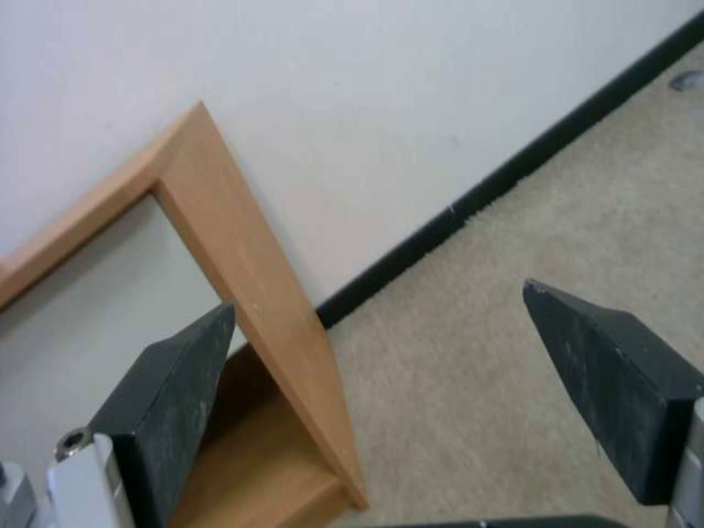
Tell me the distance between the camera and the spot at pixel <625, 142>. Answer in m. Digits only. 0.786
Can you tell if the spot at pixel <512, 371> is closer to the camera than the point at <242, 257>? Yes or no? no
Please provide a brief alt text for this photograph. Tilted view of a gripper near a wooden frame, wall and carpet.
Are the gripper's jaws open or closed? Open.
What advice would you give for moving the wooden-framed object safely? Grip its frame firmly and avoid scraping the wall.
